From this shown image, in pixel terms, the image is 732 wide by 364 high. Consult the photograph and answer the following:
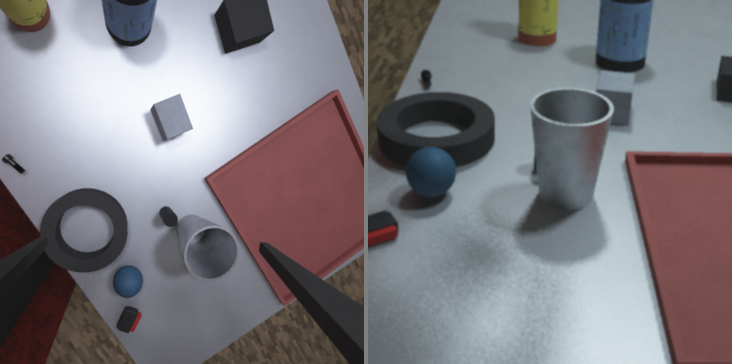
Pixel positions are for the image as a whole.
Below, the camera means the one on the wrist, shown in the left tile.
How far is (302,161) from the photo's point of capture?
38.4 cm

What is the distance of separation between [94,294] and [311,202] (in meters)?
0.38

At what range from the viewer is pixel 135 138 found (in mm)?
316

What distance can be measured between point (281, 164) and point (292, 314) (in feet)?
4.37

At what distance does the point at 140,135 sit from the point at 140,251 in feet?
0.57

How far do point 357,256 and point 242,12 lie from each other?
17.48 inches

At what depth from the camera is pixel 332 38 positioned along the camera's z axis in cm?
37.4

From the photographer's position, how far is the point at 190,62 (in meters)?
0.32

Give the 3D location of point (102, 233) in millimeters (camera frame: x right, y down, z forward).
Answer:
(-117, 75, 321)

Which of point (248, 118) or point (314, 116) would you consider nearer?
point (248, 118)

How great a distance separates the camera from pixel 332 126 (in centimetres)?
39.0

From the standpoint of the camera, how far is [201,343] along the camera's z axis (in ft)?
1.26

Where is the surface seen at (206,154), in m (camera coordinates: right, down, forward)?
(0.034, -0.042, 0.345)

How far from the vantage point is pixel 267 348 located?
1.34 metres

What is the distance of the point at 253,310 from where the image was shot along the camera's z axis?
40.0 centimetres
